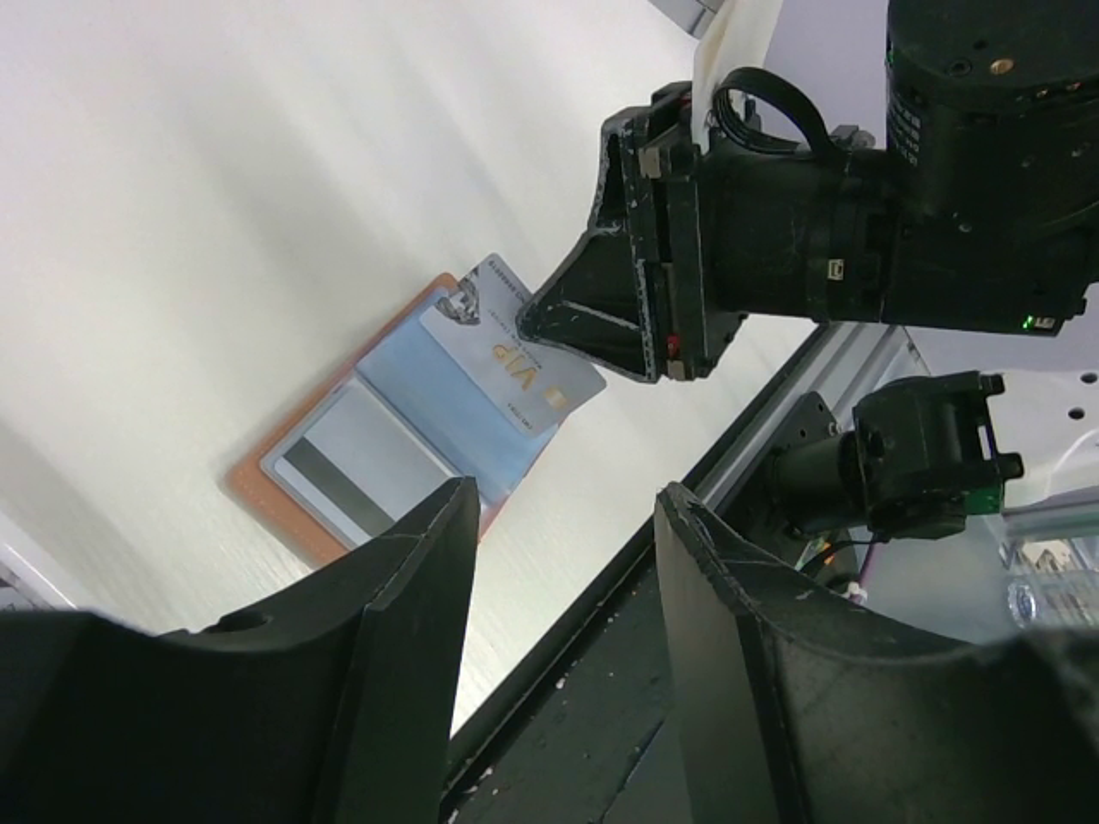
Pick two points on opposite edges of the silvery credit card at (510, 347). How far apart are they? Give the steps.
Physical size ≈ 8.2 cm
Endpoints: (458, 288), (567, 412)
Size in the image = √((567 − 458)² + (412 − 288)²) = 165 px
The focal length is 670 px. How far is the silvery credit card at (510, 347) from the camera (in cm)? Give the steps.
Distance = focal length × physical size / size in the image = 670 × 8.2 / 165 = 33.3 cm
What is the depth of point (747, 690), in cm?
7.3
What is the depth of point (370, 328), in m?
0.323
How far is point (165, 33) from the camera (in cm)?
30.2
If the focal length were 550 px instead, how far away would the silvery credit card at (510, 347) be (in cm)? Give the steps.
Distance = focal length × physical size / size in the image = 550 × 8.2 / 165 = 27.3 cm
